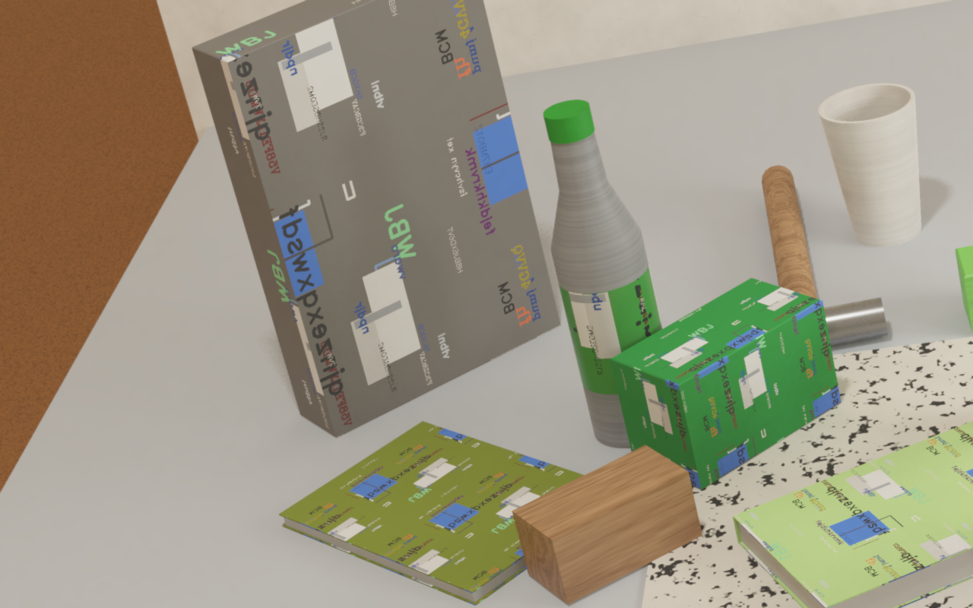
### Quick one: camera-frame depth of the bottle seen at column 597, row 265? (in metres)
About 1.52 metres

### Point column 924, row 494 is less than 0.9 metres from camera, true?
No

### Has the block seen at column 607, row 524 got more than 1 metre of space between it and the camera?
Yes

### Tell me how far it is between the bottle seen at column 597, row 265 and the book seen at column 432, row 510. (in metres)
About 0.19 metres

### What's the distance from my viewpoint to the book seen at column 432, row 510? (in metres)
About 1.55 metres

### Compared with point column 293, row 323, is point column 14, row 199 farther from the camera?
Yes

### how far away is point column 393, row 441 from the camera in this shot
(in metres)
About 1.64 metres

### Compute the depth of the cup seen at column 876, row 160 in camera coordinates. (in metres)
About 1.72 metres

